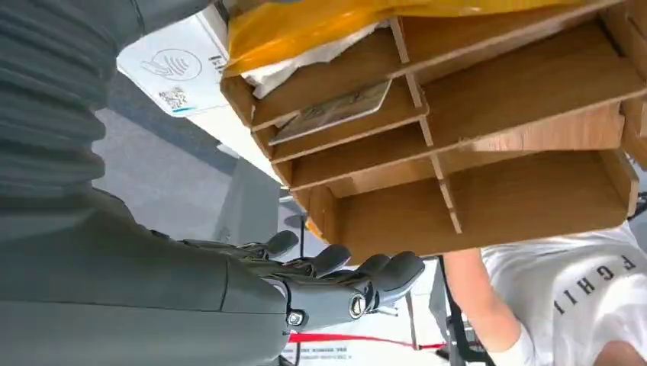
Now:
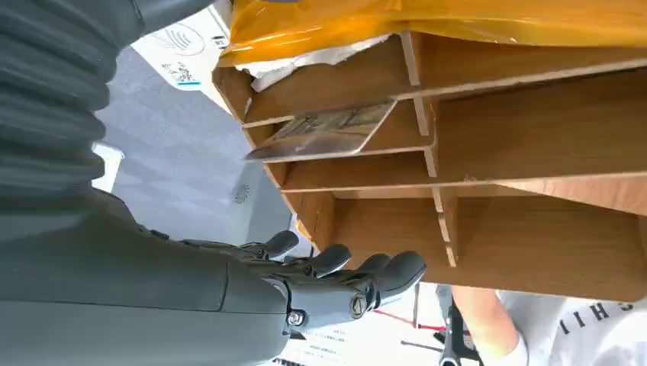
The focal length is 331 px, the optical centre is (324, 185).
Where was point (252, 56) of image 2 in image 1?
[255, 62]
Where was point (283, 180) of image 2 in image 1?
[291, 178]
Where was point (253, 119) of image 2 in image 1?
[261, 121]
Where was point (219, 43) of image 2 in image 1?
[216, 63]
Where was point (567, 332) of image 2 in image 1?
[562, 312]
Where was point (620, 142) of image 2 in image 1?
[576, 86]
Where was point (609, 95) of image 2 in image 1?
[558, 54]
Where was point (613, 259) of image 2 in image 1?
[592, 196]
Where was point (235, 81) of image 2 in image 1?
[239, 90]
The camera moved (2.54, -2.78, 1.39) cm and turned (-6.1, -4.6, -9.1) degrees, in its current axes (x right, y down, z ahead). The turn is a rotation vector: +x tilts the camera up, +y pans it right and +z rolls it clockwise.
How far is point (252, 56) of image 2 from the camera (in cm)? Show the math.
Match in image 1: (255, 62)
Lens distortion: small
Without the rotation = (255, 62) rotated by (6.1, 4.6, 9.1) degrees = (303, 14)
Disparity in x = 303 - 252 = 51 px
Pixels from centre = 303 - 324 = -21 px
Depth = (focal length * move right - pixels from centre * move ahead) / disparity = (331 * 2.54 - (-21) * 1.39) / 51 = (840.74 - (-29.19)) / 51 = 869.93 / 51 = 17.1 cm
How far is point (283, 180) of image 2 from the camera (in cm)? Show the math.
Match in image 1: (291, 178)
Lens distortion: small
Without the rotation = (291, 178) rotated by (6.1, 4.6, 9.1) degrees = (322, 140)
Disparity in y = 140 - 180 = -40 px
Pixels from centre = 140 - 185 = -45 px
Depth = (focal length * move down - pixels from centre * move ahead) / disparity = (331 * (-2.78) - (-45) * 1.39) / (-40) = (-920.18 - (-62.55)) / (-40) = -857.63 / (-40) = 21.4 cm
